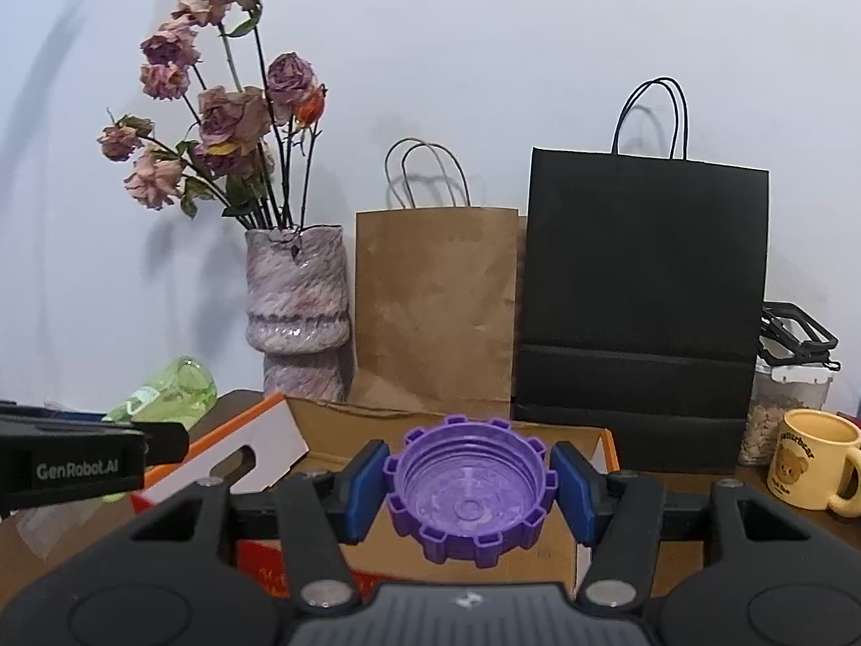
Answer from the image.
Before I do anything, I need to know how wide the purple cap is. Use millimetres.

45 millimeters

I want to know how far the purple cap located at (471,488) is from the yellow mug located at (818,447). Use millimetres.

408 millimeters

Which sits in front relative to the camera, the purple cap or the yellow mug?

The purple cap

